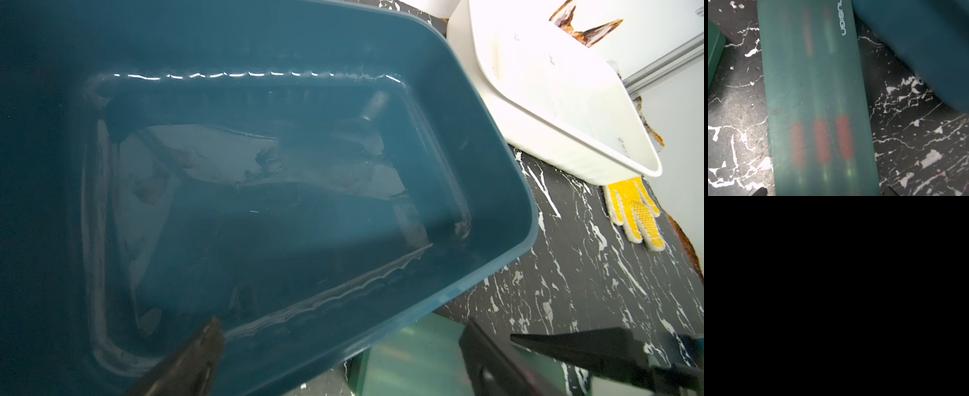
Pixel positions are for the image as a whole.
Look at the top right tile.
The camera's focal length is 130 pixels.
From the fingertips, the distance to the blue storage box at x=950, y=47 comes to 0.114 meters.
